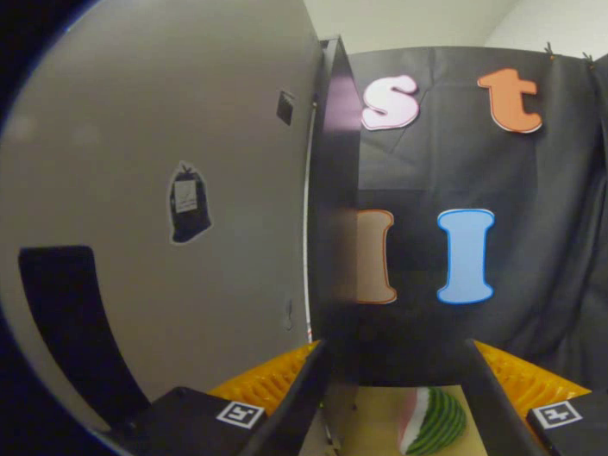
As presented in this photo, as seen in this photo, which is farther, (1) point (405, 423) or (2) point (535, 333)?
(2) point (535, 333)

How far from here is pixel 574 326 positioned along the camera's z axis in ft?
1.69

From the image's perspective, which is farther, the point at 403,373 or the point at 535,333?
the point at 403,373

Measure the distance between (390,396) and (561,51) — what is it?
1.53 m

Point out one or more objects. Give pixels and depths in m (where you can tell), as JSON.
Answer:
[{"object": "bag-shaped sticker", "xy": [189, 203]}, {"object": "watermelon-slice toy", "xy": [433, 422], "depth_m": 0.428}, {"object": "small black square", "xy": [285, 108], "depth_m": 0.321}, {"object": "black curved strip", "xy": [64, 326]}]

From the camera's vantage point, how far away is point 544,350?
1.855ft

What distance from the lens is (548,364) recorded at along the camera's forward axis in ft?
1.82

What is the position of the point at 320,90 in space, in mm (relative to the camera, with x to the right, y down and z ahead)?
(7, -233, 382)

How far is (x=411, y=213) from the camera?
0.73 m

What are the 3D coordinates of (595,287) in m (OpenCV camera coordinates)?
(0.811, 0.207, 0.468)

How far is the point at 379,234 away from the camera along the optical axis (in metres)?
0.76

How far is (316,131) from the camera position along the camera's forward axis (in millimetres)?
385

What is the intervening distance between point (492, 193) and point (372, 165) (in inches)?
13.95

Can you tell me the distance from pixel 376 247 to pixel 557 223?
527 mm

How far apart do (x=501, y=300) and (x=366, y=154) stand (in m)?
0.63

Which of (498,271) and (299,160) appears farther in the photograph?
(498,271)

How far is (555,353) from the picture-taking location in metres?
0.55

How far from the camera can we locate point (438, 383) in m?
0.70
